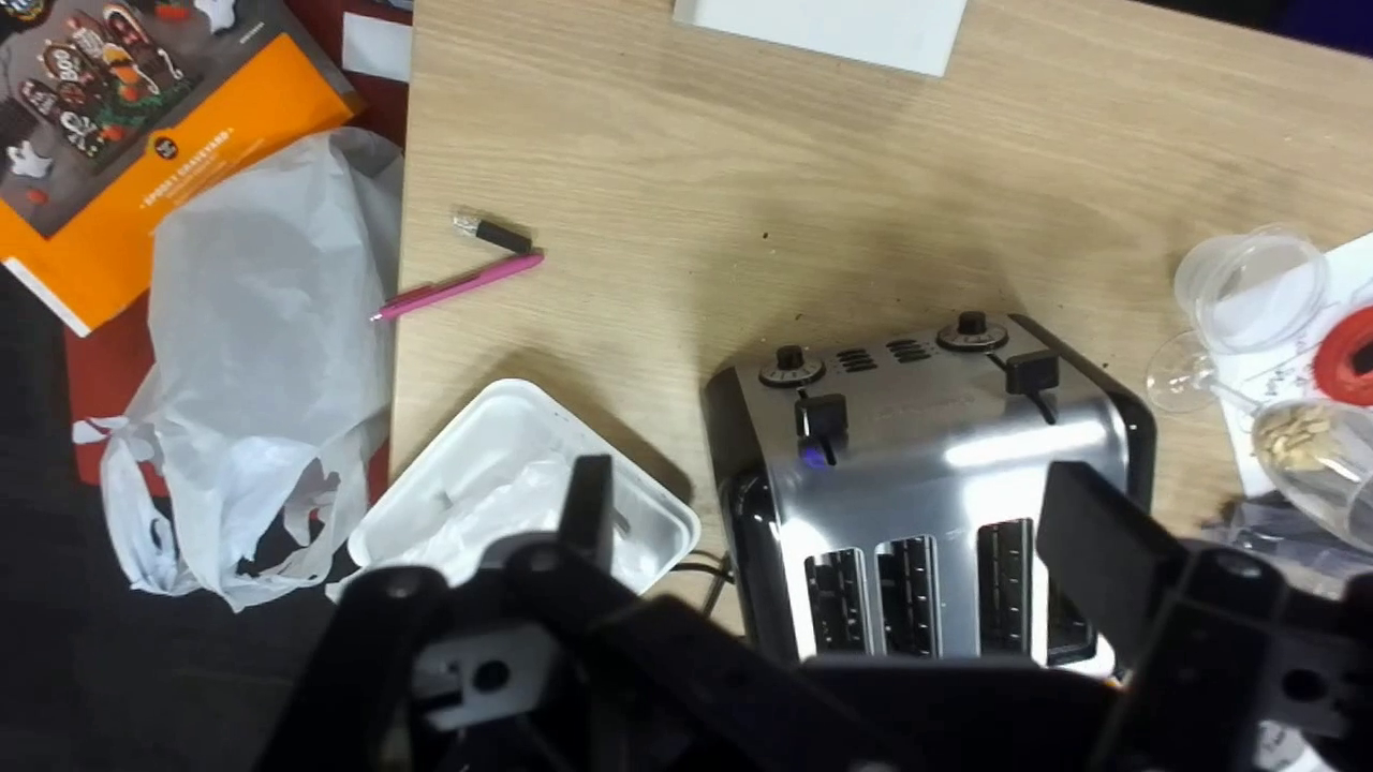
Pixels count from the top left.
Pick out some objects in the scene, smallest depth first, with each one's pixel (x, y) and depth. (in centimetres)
1. silver toaster: [877, 496]; 50.6 cm
2. white plastic bag: [235, 470]; 55.2 cm
3. pink pen: [424, 296]; 60.6 cm
4. white plastic tray: [512, 426]; 63.7 cm
5. clear plastic cup: [1255, 291]; 64.6 cm
6. orange Halloween package: [115, 115]; 65.4 cm

